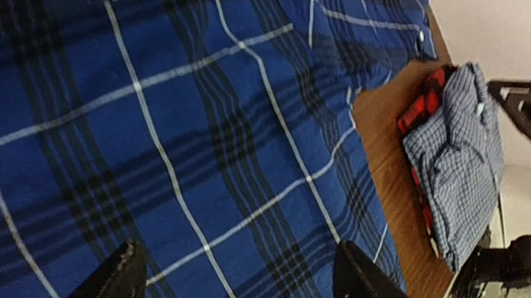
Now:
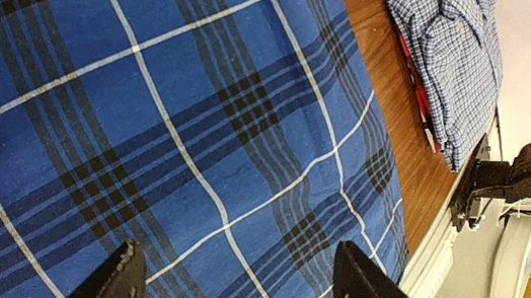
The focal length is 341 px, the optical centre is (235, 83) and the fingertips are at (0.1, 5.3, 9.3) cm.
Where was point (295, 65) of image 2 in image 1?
[326, 231]
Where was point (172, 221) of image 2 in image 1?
out of view
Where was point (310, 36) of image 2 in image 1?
[339, 208]
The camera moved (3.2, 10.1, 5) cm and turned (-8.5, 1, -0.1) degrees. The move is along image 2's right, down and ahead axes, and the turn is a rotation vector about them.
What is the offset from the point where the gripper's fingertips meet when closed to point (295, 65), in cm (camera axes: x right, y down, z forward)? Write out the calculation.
Same point in image 1: (326, 231)
Lens distortion: too large to triangulate
Estimated depth ≈ 23.9 cm
Right of the camera = (x - centre x) × depth / focal length = (295 - 235) × 23.9 / 341 = 4.2 cm
Down from the camera = (y - centre y) × depth / focal length = (65 - 83) × 23.9 / 341 = -1.3 cm
From the fingertips = (right, down, depth) - fingertips = (4.2, -1.3, 23.9) - (0.1, 5.3, 9.3) = (4.1, -6.6, 14.6) cm
Is that point where the fingertips would close? no
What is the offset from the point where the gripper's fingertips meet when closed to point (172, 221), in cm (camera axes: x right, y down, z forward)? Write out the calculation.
Same point in image 1: out of view, so can't triangulate
Estimated depth ≈ 18.2 cm
Right of the camera ≈ -3.6 cm
Down from the camera ≈ 7.9 cm
From the fingertips = (right, down, depth) - fingertips = (-3.6, 7.9, 18.2) - (0.1, 5.3, 9.3) = (-3.7, 2.6, 8.9) cm
Is that point where the fingertips would close? no
